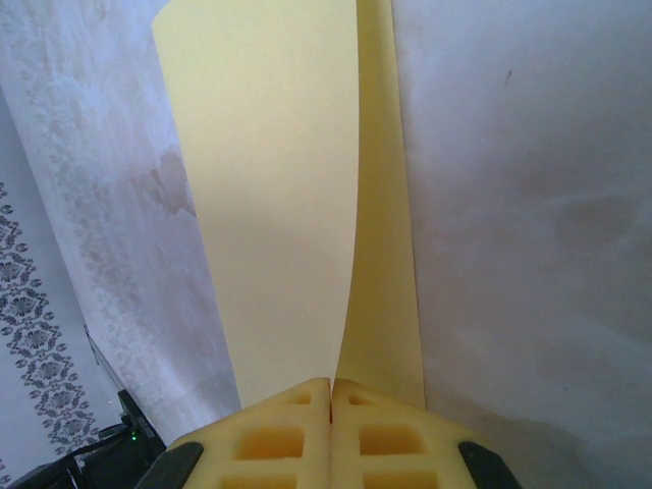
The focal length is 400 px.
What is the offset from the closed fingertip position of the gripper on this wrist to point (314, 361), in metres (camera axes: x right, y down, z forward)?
(-0.004, -0.001, 0.028)

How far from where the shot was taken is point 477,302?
7.2 centimetres

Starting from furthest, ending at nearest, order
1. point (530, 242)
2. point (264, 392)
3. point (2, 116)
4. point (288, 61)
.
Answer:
point (2, 116), point (264, 392), point (288, 61), point (530, 242)

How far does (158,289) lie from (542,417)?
21.6cm

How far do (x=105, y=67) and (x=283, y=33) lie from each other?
0.141 metres

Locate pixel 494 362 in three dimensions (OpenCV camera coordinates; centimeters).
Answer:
(3.1, 2.1, 7.4)

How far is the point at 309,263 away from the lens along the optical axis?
10.7 centimetres

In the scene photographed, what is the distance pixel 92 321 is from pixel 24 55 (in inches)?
14.06

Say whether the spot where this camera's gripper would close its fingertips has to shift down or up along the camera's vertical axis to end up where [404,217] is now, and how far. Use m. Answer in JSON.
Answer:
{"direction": "up", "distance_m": 0.041}

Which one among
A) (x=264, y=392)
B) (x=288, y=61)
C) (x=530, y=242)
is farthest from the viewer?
(x=264, y=392)

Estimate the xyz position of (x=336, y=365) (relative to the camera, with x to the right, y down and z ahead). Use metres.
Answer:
(0.003, 0.033, 0.112)

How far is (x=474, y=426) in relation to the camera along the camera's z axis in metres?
0.082

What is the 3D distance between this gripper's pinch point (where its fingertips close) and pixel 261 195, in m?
0.058

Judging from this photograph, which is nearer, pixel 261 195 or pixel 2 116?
pixel 261 195

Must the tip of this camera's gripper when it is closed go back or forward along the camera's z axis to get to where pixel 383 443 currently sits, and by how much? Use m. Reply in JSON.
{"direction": "back", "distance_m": 0.021}

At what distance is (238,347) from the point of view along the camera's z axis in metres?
0.166

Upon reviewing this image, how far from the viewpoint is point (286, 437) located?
0.072 m

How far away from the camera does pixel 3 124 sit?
0.559 metres

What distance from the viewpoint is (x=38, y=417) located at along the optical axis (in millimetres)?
652

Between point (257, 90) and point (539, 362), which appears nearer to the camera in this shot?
point (539, 362)

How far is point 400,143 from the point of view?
0.073 m

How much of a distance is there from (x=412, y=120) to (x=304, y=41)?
31 millimetres

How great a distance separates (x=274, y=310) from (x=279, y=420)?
0.061 metres

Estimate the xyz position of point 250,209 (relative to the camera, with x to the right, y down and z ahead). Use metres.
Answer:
(-0.023, -0.012, 0.122)

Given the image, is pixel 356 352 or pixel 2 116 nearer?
pixel 356 352

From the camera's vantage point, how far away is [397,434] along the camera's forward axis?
0.071m
